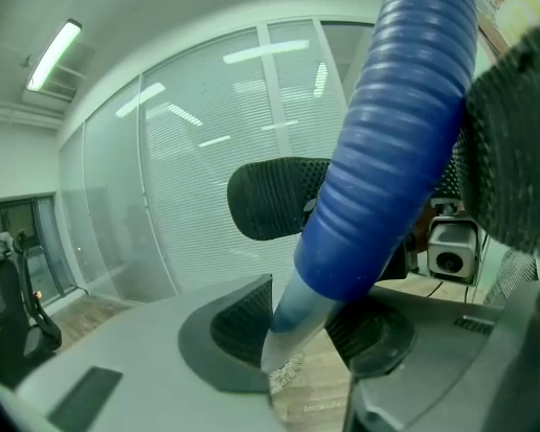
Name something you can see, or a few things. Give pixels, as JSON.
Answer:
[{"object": "blue handle", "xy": [396, 129]}]

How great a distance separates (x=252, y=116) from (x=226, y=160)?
0.367 m

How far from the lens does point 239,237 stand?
119.7cm

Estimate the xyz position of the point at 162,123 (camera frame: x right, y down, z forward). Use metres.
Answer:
(-0.940, -0.747, 1.102)

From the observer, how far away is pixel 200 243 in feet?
4.156

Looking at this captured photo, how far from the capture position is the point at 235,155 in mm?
1071

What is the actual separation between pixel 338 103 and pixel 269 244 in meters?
1.150

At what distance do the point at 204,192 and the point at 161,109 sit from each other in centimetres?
86.7

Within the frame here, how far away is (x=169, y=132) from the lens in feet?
3.640

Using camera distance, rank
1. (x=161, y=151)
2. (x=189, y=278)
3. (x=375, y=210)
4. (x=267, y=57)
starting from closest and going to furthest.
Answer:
(x=375, y=210), (x=267, y=57), (x=161, y=151), (x=189, y=278)

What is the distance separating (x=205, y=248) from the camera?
126.9 centimetres

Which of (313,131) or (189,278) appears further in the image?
(189,278)

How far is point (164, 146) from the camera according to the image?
1.140 meters

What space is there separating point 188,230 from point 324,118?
1352mm

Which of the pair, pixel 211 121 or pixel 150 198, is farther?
pixel 150 198

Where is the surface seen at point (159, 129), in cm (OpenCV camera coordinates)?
(-97.0, -70.7, 111.5)

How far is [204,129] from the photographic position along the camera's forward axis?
41.91 inches

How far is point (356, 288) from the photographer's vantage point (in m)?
0.085
